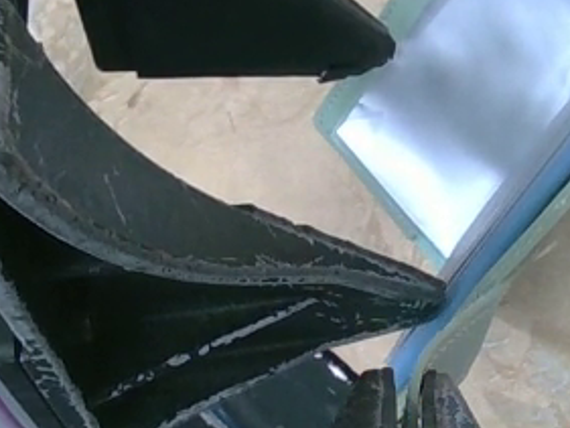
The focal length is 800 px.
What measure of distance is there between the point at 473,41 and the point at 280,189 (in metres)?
0.101

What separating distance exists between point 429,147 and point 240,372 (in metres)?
0.115

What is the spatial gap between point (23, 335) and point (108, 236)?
1.00 inches

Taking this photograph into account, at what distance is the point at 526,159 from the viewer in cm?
22.9

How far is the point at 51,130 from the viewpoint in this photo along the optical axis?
0.101 m

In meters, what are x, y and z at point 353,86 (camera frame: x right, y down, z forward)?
(0.024, -0.043, 0.275)

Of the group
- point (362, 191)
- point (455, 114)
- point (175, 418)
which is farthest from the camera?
point (362, 191)

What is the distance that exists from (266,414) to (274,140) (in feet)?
0.362

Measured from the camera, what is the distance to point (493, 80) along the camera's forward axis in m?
0.237

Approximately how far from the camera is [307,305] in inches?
6.35

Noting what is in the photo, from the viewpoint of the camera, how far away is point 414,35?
0.840 feet

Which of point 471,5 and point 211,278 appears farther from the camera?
point 471,5

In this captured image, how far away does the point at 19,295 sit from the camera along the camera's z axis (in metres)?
0.113

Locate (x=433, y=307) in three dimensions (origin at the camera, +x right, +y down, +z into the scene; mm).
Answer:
(33, 21, 173)

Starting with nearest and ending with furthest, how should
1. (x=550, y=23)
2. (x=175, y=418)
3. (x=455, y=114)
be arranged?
(x=175, y=418)
(x=550, y=23)
(x=455, y=114)

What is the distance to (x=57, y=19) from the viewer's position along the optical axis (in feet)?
1.323

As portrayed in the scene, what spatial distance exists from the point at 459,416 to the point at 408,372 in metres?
0.060

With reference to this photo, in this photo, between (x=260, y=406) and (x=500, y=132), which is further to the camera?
(x=260, y=406)

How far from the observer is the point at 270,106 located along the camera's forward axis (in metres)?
0.309

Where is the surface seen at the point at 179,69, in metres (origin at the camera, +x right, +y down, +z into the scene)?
(-0.026, -0.037, 0.219)

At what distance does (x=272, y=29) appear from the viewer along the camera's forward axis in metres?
0.208

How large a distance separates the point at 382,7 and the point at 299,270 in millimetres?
149
